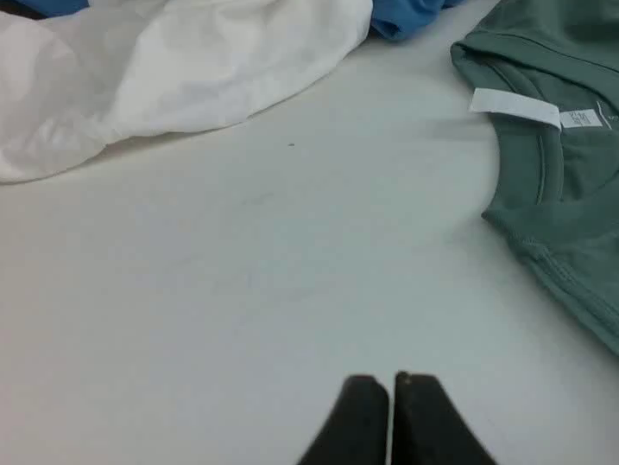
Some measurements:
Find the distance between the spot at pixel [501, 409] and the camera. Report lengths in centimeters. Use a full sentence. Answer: The camera sees the spot at pixel [501, 409] at a depth of 26.5 centimetres.
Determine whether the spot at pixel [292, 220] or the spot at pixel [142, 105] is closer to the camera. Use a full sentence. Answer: Between the spot at pixel [292, 220] and the spot at pixel [142, 105], the lens is nearest to the spot at pixel [292, 220].
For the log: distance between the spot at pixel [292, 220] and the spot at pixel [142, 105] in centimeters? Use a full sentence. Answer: The actual distance between the spot at pixel [292, 220] and the spot at pixel [142, 105] is close to 11.4 centimetres.
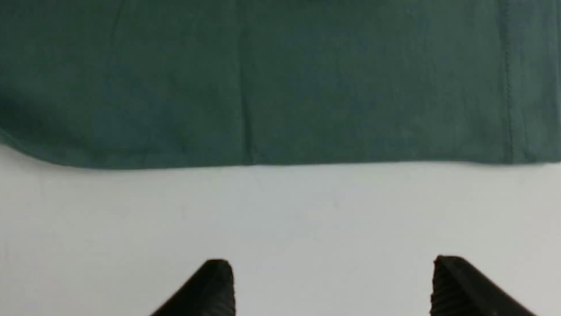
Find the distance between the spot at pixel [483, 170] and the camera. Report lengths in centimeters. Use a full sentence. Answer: The camera sees the spot at pixel [483, 170] at a depth of 23.9 centimetres.
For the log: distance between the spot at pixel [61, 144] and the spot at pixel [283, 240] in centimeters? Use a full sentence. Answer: The actual distance between the spot at pixel [61, 144] and the spot at pixel [283, 240] is close to 11.4 centimetres.
